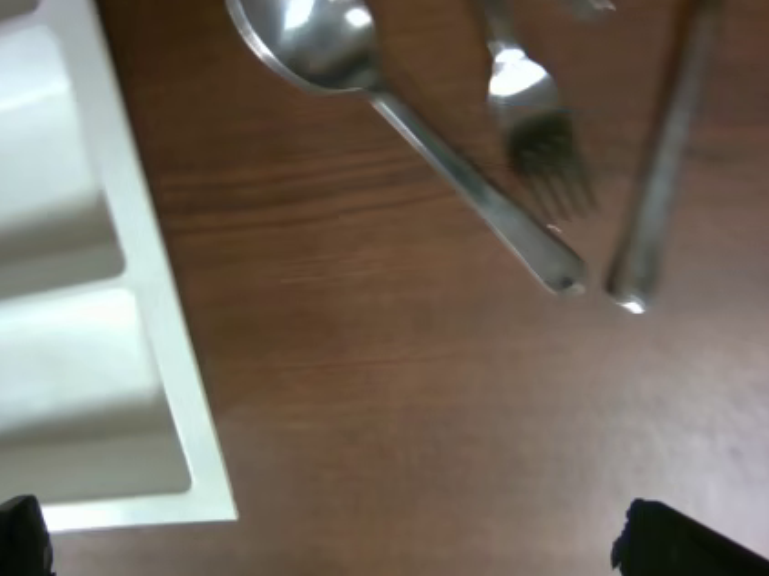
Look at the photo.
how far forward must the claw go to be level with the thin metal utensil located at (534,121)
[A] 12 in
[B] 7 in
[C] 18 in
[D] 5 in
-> [B]
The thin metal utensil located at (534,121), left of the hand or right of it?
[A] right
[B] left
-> [A]
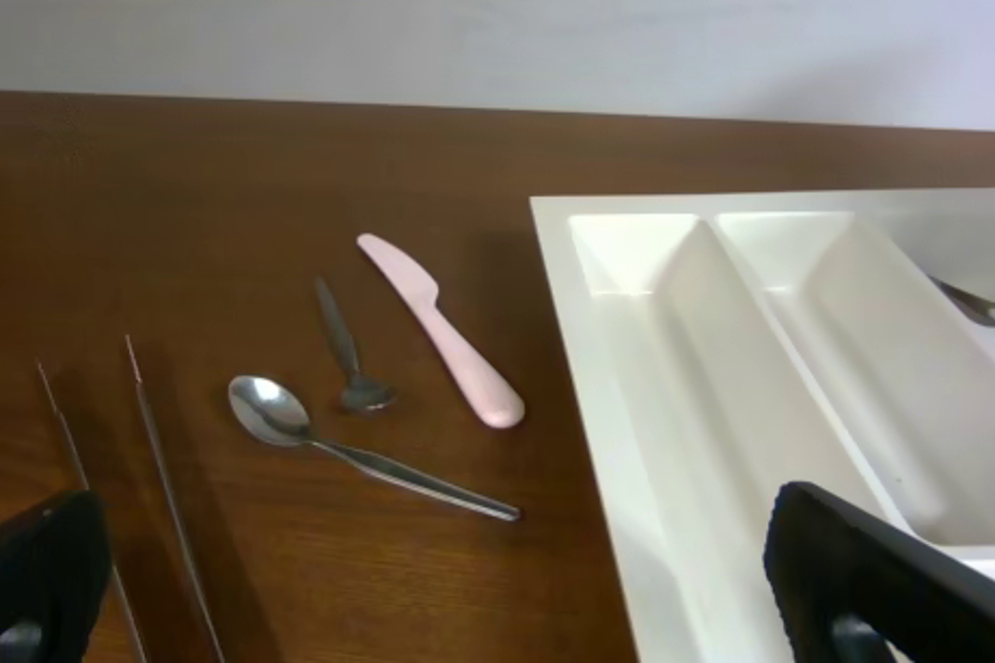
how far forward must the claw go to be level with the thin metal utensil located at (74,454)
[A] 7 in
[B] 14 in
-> [A]
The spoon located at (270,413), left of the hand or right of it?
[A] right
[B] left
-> [B]
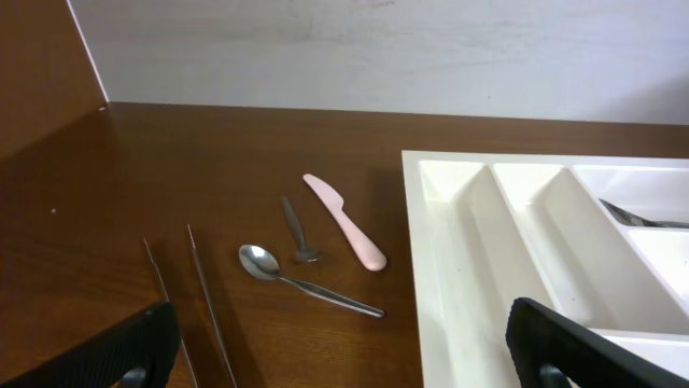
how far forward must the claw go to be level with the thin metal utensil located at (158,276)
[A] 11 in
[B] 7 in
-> [B]
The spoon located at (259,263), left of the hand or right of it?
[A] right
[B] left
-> [B]
